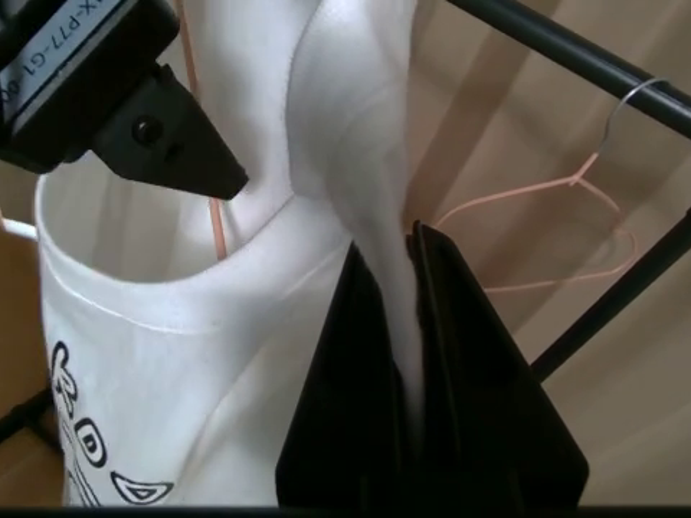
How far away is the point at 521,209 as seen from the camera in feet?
2.014

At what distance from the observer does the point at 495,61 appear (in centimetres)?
53.1

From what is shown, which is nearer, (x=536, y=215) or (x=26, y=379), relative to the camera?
(x=536, y=215)

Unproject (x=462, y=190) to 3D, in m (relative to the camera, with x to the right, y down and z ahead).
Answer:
(0.164, -0.095, 0.637)

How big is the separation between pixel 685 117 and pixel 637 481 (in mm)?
661

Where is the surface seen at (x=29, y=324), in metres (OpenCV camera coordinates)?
(-0.817, 0.170, 1.216)

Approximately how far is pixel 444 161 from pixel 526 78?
14.8cm

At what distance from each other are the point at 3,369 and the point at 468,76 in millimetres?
1217

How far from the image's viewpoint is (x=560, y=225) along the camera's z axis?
0.599 m

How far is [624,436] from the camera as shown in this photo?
687 millimetres

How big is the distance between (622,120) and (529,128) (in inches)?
3.99

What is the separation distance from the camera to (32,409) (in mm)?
1082

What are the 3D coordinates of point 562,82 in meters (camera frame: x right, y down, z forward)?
(0.247, -0.201, 0.513)

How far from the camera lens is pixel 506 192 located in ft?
2.000

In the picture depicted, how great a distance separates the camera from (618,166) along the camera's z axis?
528mm

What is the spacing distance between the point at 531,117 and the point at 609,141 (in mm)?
93

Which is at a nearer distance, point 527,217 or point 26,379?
point 527,217

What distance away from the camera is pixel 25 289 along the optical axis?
1.277 metres

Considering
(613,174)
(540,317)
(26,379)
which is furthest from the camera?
(26,379)

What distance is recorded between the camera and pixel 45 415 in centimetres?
107.6

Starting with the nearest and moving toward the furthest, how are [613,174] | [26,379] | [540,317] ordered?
[613,174] → [540,317] → [26,379]

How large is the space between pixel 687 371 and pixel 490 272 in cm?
28.7
